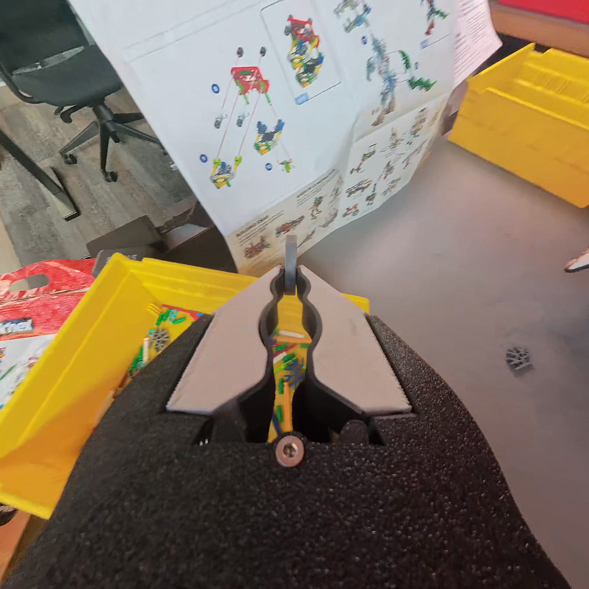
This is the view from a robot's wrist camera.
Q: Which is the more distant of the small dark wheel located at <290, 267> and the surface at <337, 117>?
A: The surface at <337, 117>.
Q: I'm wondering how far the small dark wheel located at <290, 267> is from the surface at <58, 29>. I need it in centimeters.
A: 219.4 cm.
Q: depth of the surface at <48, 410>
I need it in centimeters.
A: 22.9 cm.
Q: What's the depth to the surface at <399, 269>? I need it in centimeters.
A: 37.5 cm.
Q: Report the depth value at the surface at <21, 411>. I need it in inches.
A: 8.3 in.
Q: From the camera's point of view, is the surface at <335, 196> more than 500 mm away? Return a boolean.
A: False
